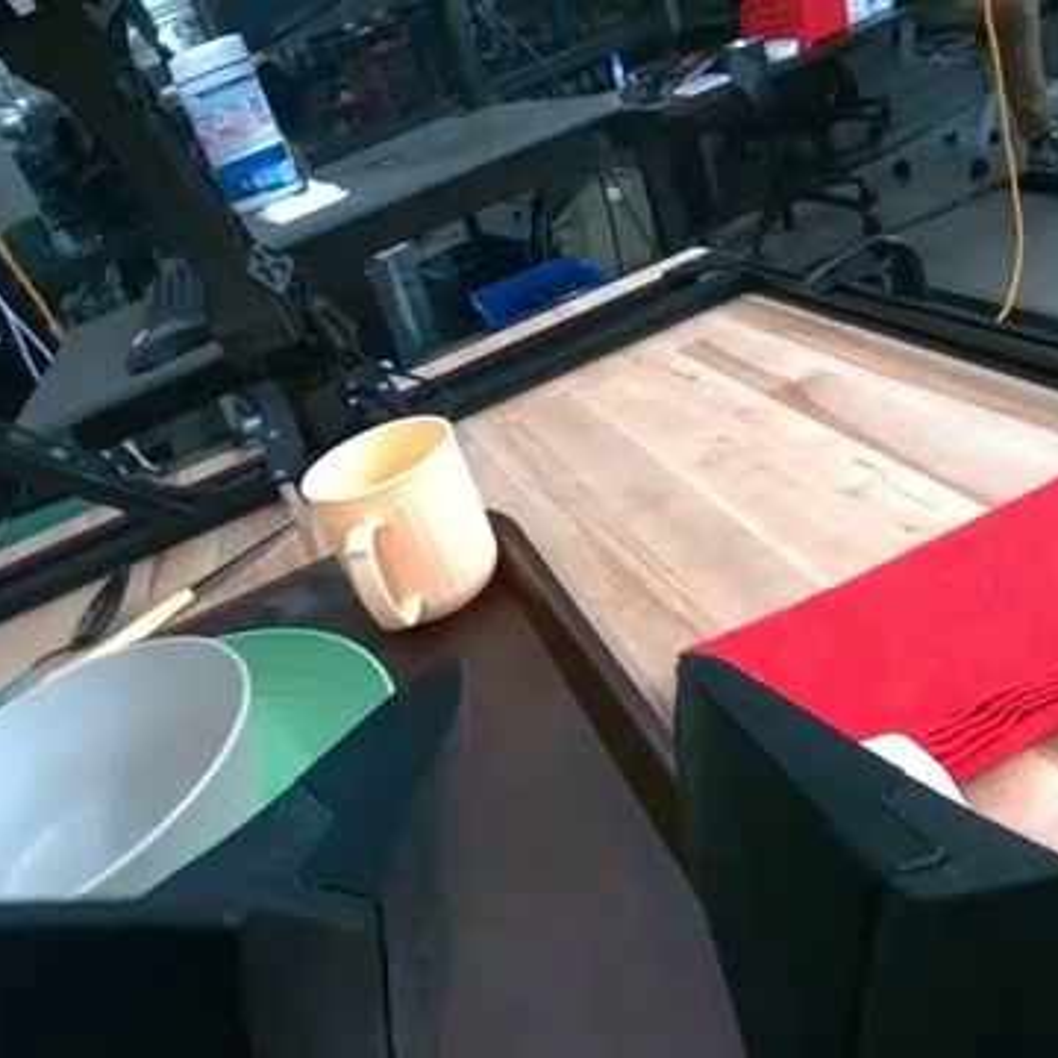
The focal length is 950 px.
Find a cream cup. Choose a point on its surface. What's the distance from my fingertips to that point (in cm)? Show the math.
Where the fingertips would meet: at (568, 692), depth ~ 10.9 cm
Cream cup: at (398, 527), depth ~ 47.9 cm
Ahead = object depth - fingertip depth = 47.9 - 10.9 = 37.0 cm
Right of the fingertips ~ -5.0 cm
Down from the fingertips ~ -2.0 cm
Total distance = sqrt(ahead**2 + right**2 + down**2) = sqrt(37.0**2 + (-5.0)**2 + (-2.0)**2) = 37.4 cm
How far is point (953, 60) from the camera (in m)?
3.455
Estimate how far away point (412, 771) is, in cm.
7.5
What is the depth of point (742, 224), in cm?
364.2
